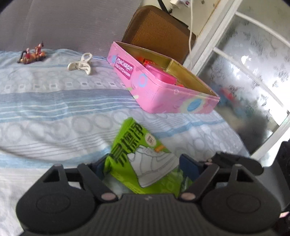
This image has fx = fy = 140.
How much farther the open pink tin @ (x=163, y=98) is than pixel (x=99, y=186) from the camera: 18.6 cm.
In this image, pixel (x=133, y=84) is behind pixel (x=234, y=156) by roughly 10.4 cm.
The distance from the open pink tin @ (x=163, y=98) to the white plastic clip @ (x=80, y=63) is 21.3 cm.
The distance from the camera to the white plastic clip @ (x=80, y=63) exceeds that to the soft blue patterned bedsheet @ (x=54, y=108) by 10.7 cm.
Depth-wise, pixel (x=231, y=144) exceeds pixel (x=45, y=163) by 23.7 cm.
